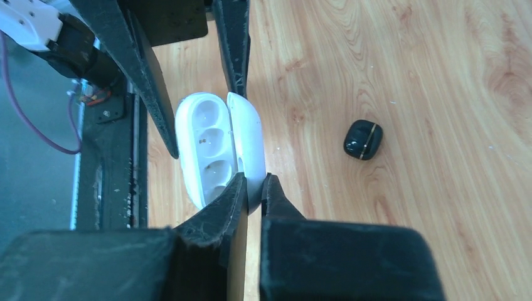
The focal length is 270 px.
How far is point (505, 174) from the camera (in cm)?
31.7
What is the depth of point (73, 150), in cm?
53.4
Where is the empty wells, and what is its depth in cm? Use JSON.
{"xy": [207, 141], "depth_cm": 13.2}
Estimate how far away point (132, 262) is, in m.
0.032
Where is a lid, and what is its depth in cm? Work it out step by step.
Location: (248, 135)
Opposite edges: (237, 153), (263, 149)
Apparent span = sqrt((263 - 237)^2 + (153 - 149)^2) = 26 px
True span: about 1.3 cm
Distance = focal length * true span / apparent span = 270 * 1.3 / 26 = 13.5 cm
